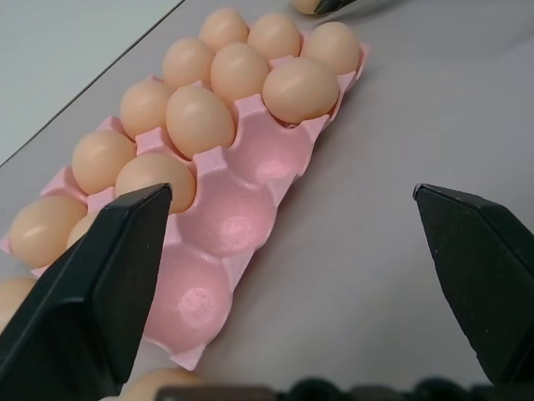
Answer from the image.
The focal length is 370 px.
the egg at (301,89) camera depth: 204 mm
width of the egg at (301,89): 44 mm
